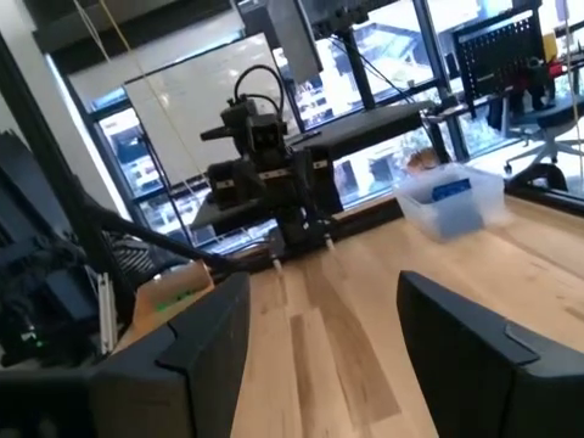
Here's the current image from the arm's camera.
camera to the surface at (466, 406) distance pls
0.07 metres
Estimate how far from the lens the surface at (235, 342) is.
0.09 metres
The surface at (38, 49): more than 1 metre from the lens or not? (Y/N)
Y
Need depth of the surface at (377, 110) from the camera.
1.41 metres
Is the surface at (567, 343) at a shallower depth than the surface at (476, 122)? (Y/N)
Y
